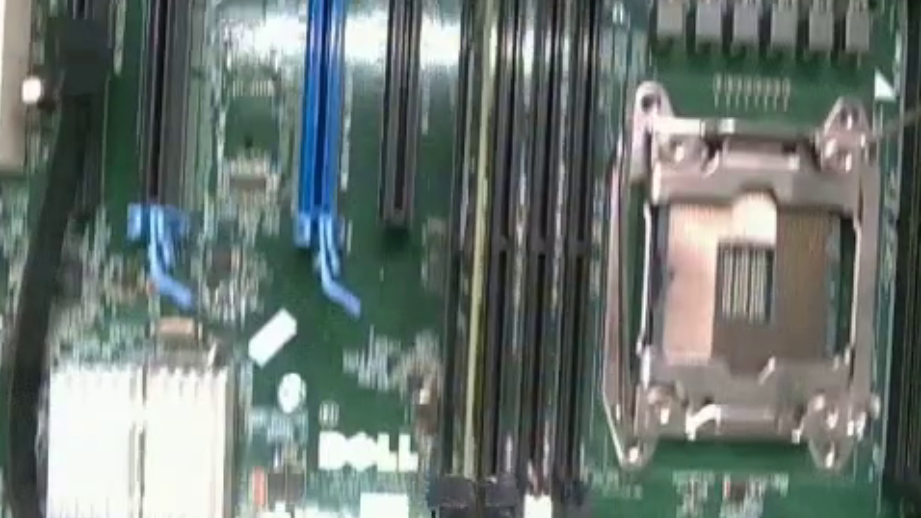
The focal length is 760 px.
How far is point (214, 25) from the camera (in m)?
0.199
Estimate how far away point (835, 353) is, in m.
0.208
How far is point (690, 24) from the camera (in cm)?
20.6
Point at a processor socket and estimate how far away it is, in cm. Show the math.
Location: (756, 216)
Endpoints: (741, 440), (758, 124)
Size in pixels = √((758 - 741)² + (440 - 124)²) = 316 px
True size ≈ 8.5 cm
Distance = focal length × true size / size in pixels = 760 × 8.5 / 316 = 20.4 cm
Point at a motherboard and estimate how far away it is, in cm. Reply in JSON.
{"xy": [380, 151], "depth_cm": 20.2}
